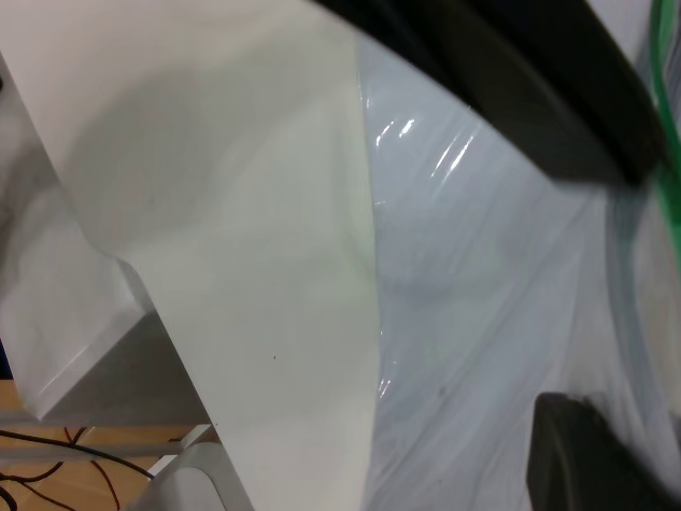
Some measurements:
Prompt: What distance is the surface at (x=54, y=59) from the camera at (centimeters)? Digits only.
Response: 52.4

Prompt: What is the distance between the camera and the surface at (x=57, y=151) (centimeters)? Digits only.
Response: 49.7

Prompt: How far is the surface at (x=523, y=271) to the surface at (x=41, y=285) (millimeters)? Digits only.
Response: 823

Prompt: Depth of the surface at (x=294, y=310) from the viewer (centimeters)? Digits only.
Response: 35.5

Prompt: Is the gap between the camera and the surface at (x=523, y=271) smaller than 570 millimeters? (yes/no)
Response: yes

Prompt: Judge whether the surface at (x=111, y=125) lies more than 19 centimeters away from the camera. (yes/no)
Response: yes

